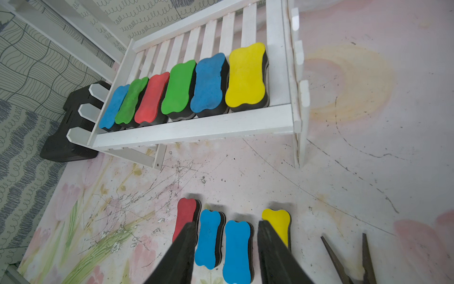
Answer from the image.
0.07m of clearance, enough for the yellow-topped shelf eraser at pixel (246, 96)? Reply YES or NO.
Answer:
YES
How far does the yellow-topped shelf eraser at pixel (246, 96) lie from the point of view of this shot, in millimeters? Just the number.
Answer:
145
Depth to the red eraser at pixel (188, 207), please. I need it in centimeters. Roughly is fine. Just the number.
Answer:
27
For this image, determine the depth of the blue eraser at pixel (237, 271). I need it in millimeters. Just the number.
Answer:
211
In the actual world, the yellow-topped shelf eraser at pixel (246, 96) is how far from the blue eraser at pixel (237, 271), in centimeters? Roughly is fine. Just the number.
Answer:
21
